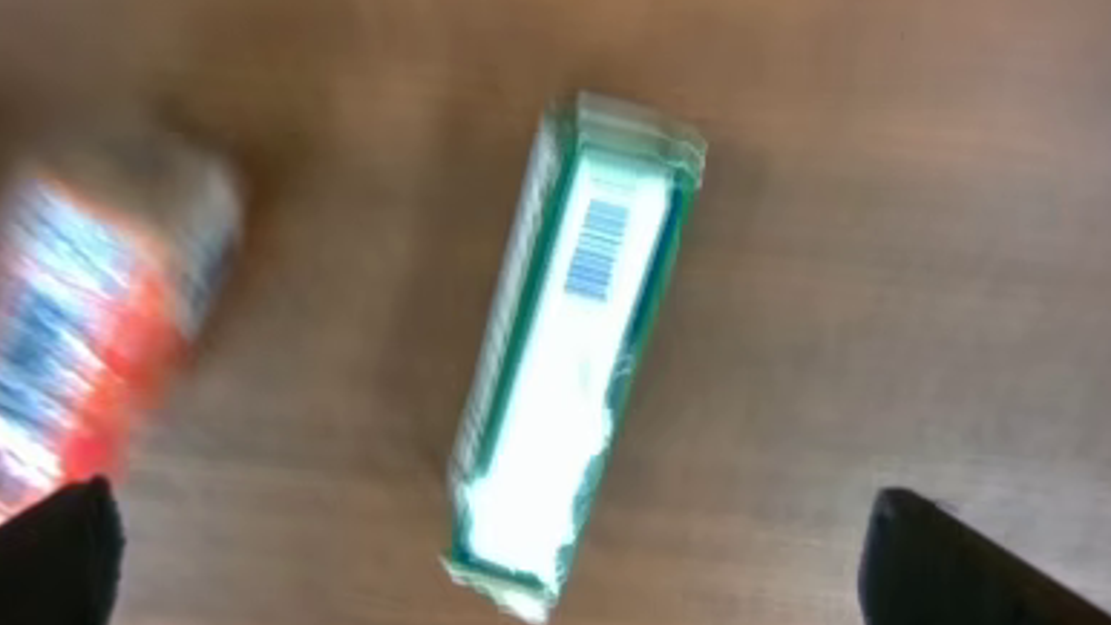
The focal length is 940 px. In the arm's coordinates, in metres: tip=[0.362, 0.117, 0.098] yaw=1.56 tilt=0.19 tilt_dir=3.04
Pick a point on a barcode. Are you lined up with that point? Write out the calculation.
Barcode: pixel (602, 223)
Going straight down, the gripper lands at: (482, 225)
Offset right in the picture ≈ 0.022 m
Offset up in the picture ≈ 0.009 m
Picture right, in the arm's axes = (cos(yaw), sin(yaw)) = (cos(1.56), sin(1.56)) = (0.011, 1.000)
Picture up, in the arm's axes = (-sin(yaw), cos(yaw)) = (-1.000, 0.011)
Move = offset right · picture right + offset up · picture up = 0.022 · (0.011, 1.000) + 0.009 · (-1.000, 0.011) = (-0.009, 0.022) m
Target = tip + move = (0.362, 0.117) + (-0.009, 0.022) = (0.353, 0.139) m
Length of the move = √((-0.009)² + 0.022²) = 0.024 m
Lined up (within 0.02 m)? 0.024 ≥ 0.02, so no
